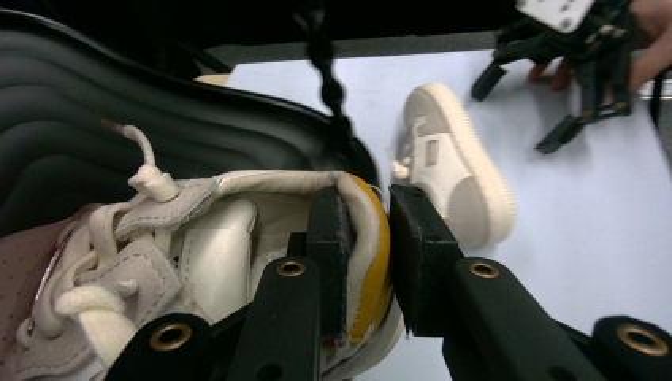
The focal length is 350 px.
| pixel (x=634, y=43) distance from viewpoint | 10.8 inches |
| distance camera to pixel (x=507, y=210) | 9.8 inches |
| real distance pixel (x=634, y=43) to pixel (x=555, y=123) | 3.4 inches |
| pixel (x=617, y=21) z distance from camera | 10.2 inches |
